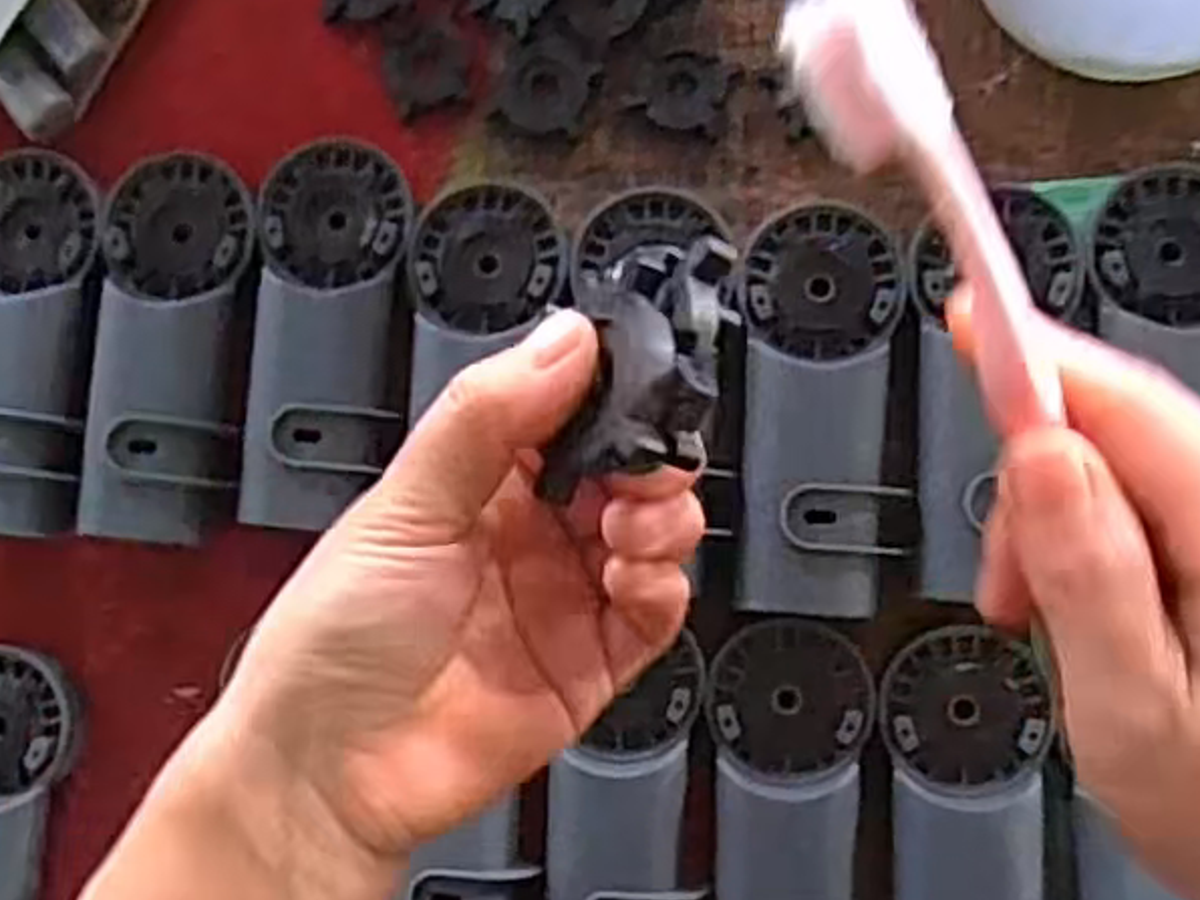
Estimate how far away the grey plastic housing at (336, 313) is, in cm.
53.5
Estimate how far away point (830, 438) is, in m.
0.487
